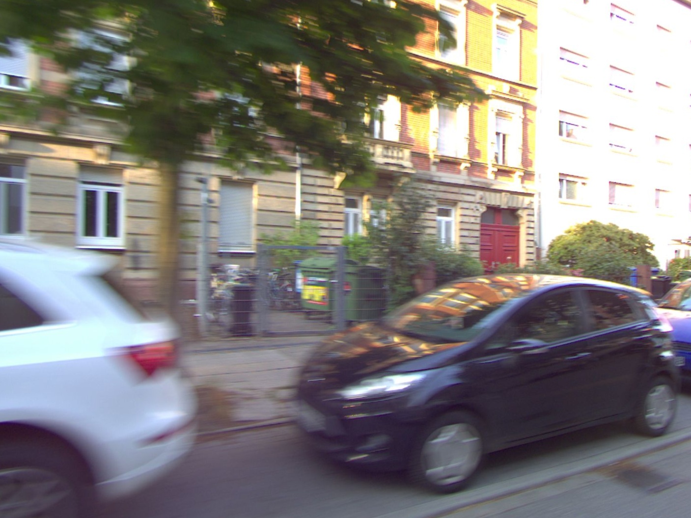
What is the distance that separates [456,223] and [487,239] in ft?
6.82

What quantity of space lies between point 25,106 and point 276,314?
7.22m

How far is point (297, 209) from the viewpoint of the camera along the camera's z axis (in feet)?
51.9

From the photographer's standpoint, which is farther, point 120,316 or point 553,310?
point 553,310

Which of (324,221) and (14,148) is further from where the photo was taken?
(324,221)

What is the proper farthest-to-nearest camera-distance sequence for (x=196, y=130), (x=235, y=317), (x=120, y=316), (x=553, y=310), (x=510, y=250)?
(x=510, y=250) → (x=235, y=317) → (x=196, y=130) → (x=553, y=310) → (x=120, y=316)

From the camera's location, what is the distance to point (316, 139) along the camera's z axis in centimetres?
565

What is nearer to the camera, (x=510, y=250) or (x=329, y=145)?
(x=329, y=145)

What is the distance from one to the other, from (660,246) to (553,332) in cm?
2624

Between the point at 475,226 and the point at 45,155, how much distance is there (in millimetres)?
14500

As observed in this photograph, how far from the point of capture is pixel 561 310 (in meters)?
4.24

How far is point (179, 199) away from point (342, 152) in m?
1.95

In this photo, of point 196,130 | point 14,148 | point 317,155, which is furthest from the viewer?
point 14,148

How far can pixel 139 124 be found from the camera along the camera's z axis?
13.0 feet

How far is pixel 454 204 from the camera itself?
19005 millimetres

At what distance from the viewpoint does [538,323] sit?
4.45m

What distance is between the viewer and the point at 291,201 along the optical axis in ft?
51.5

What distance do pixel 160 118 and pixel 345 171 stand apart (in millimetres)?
2699

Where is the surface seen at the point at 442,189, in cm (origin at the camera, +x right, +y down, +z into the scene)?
(378, -260, 1864)

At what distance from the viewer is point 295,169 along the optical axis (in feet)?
51.5

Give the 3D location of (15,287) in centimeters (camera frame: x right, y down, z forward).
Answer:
(-159, 13, 243)

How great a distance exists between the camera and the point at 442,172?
18.5 meters

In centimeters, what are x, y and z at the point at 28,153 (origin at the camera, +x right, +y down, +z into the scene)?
(-787, -252, 1253)
